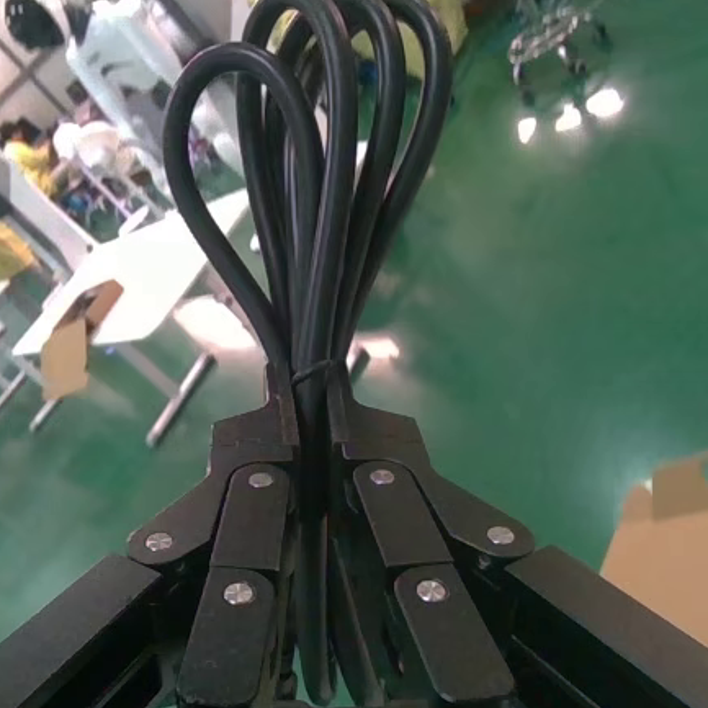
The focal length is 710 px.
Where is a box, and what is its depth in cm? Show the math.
Location: (69, 340)
Opposite edges: (51, 400), (95, 287)
Size in pixels = sqrt((95 - 51)**2 + (400 - 287)**2) = 121 px
Physical size ~ 37.9 cm
Depth = focal length * physical size / size in pixels = 710 * 37.9 / 121 = 222.4 cm
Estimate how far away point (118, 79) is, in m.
2.367
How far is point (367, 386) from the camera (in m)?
2.154
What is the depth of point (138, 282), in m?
2.133
